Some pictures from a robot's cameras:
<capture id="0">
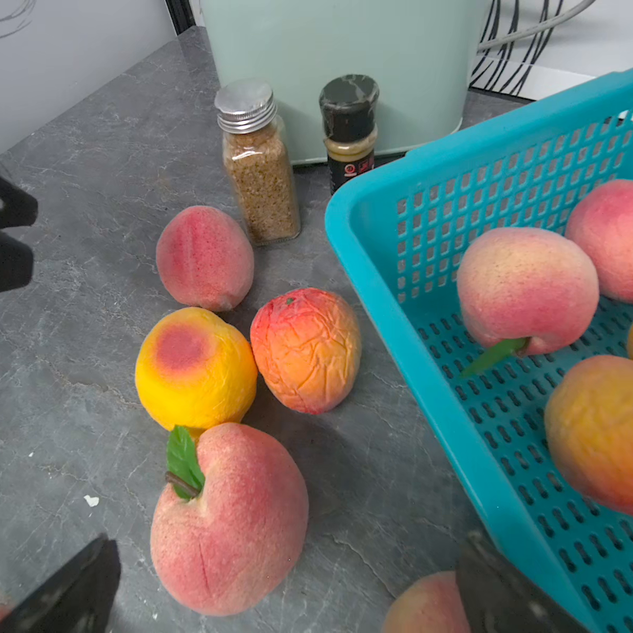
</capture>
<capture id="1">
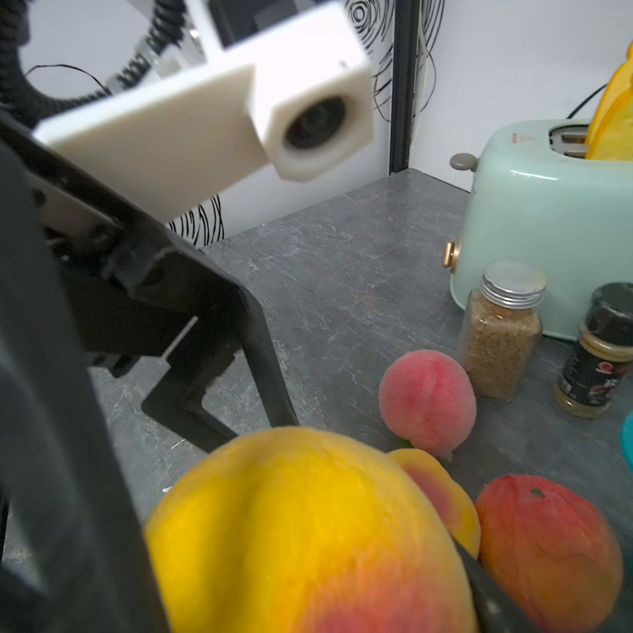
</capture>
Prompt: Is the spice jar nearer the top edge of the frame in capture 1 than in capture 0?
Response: No

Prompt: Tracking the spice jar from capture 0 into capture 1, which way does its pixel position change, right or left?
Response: Right

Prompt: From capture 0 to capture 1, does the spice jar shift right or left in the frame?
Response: Right

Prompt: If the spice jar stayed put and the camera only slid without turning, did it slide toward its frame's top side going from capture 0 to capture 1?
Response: Yes

